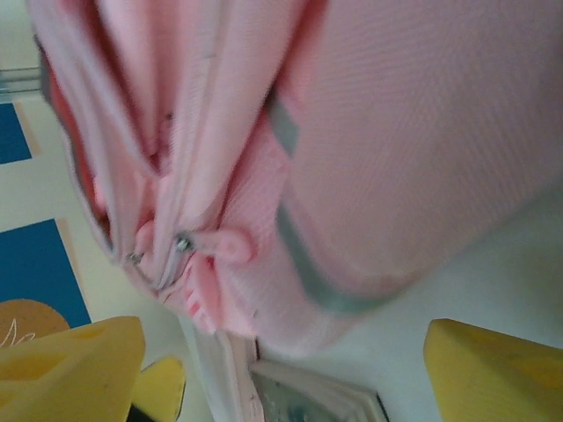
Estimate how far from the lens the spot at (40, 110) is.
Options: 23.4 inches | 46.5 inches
23.4 inches
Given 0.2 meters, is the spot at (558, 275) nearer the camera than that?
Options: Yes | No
Yes
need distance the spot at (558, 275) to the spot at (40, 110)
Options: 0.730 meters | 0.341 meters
0.730 meters
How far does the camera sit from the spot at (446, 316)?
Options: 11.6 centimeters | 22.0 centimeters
11.6 centimeters
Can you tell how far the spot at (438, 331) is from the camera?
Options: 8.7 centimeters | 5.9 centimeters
8.7 centimeters
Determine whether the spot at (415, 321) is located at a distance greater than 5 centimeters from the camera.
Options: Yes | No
Yes
